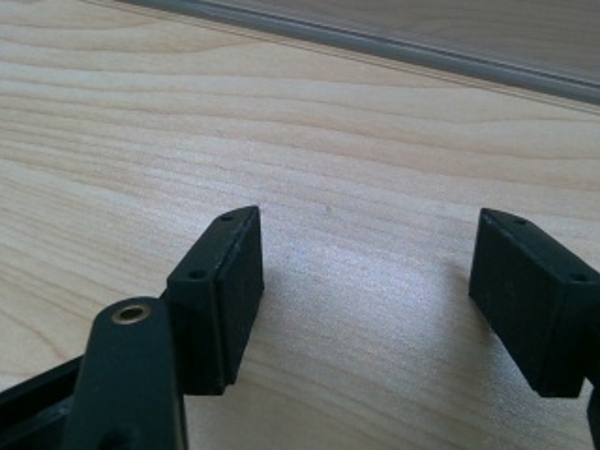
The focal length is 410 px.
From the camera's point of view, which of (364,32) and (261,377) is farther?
(364,32)

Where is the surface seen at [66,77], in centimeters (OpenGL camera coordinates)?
(-8.5, 5.4, -15.6)

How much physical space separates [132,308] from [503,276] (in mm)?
68

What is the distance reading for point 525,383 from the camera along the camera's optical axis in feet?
0.312

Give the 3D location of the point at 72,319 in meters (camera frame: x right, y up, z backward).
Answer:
(-0.058, -0.024, -0.110)

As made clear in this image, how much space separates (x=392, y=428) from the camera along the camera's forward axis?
0.303 ft

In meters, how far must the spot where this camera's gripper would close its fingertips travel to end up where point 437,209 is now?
0.027

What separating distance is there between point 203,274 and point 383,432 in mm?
58

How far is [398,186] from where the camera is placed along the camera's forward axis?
124 mm

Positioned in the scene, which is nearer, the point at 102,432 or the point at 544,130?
the point at 102,432

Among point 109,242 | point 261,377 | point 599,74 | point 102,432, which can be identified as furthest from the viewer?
point 599,74

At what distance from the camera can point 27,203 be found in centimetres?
12.9

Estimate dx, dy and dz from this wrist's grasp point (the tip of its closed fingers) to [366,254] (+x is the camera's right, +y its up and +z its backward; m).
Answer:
(0.000, -0.002, -0.003)

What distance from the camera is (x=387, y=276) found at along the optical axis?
0.363 ft

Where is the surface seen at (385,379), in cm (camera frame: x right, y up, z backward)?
(2.1, -3.8, -9.8)

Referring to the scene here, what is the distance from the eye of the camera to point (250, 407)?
0.097 m

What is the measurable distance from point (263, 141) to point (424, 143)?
0.175 ft

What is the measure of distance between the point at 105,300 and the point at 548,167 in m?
0.137

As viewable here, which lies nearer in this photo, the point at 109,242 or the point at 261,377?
the point at 261,377

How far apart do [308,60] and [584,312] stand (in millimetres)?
126

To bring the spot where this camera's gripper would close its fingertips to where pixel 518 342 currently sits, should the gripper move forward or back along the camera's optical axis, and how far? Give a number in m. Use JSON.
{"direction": "back", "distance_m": 0.038}

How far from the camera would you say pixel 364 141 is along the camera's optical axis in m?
0.134

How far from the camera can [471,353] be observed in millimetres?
99

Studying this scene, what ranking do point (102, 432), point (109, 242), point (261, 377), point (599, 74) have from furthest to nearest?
point (599, 74)
point (109, 242)
point (261, 377)
point (102, 432)

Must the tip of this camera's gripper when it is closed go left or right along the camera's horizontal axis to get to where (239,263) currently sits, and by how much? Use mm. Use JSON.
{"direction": "left", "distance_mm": 30}

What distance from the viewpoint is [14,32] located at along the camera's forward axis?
0.560 feet
